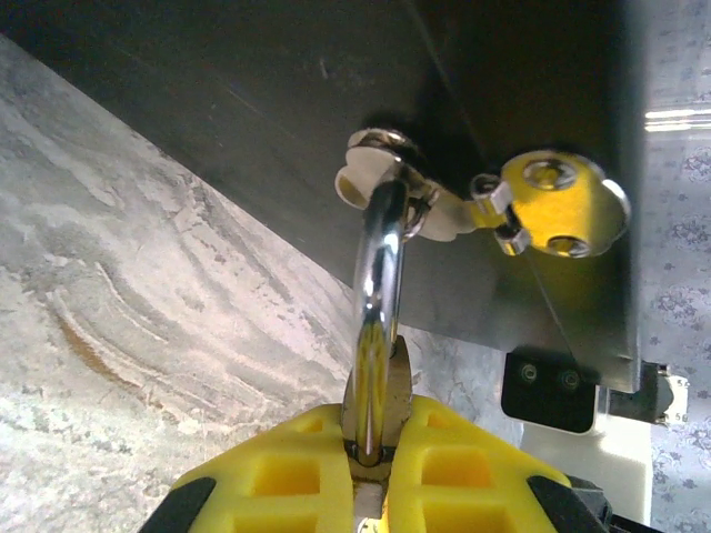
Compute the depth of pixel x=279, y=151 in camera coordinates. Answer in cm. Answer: 7.6 cm
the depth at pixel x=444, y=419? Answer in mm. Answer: 80 mm
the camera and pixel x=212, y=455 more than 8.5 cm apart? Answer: yes
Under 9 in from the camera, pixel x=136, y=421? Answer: yes
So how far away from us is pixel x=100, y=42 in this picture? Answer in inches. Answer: 2.4 in
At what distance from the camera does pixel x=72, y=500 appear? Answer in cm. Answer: 8.8 cm
